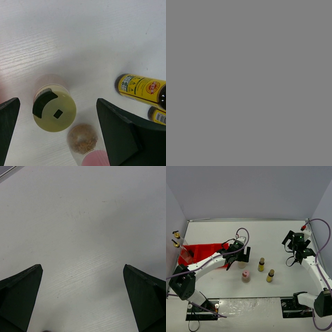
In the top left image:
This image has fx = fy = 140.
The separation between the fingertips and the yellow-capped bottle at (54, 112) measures 0.017 meters.
